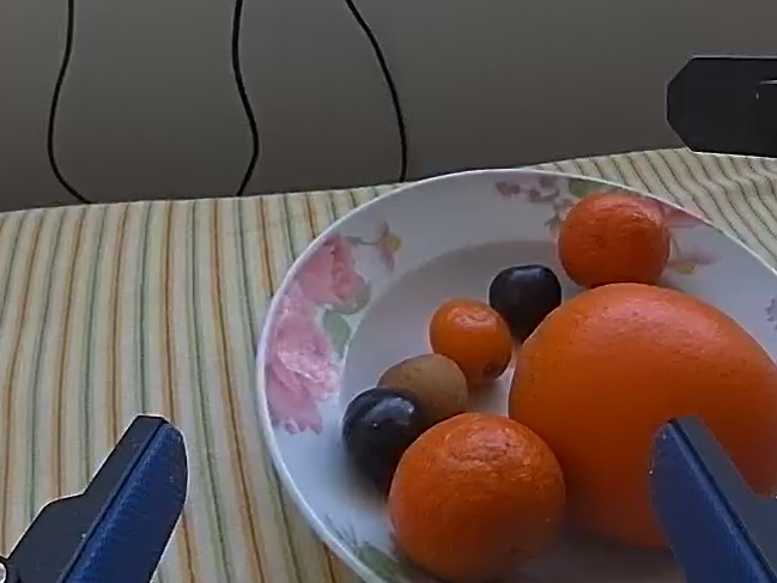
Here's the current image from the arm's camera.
Operator: Would the large orange seen at (621, 360) survive a crop that discards the right half of the image?
Robot: no
Operator: If the small orange fruit seen at (475, 500) were turned to face toward the large orange seen at (621, 360), which way would it face in the image, left or right?
Robot: right
Operator: Counting pixel rows from the top of the image, which of the large orange seen at (621, 360) or the small orange fruit seen at (475, 500) has the higher row index?
Robot: the small orange fruit
Operator: If the photo is rotated 90 degrees clockwise, which ends up farther right: the small orange fruit seen at (475, 500) or the large orange seen at (621, 360)?
Robot: the large orange
